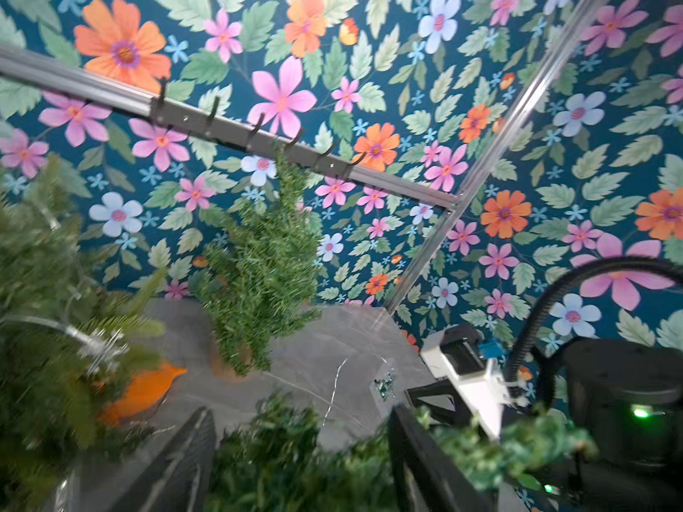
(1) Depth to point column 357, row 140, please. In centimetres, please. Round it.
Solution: 64 centimetres.
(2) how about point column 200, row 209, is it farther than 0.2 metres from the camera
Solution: Yes.
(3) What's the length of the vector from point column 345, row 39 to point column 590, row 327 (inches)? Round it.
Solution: 29 inches.
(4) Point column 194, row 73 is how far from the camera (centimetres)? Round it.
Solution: 44 centimetres.
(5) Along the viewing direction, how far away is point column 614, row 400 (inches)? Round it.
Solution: 8 inches.
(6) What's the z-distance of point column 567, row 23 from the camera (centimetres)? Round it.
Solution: 70 centimetres.
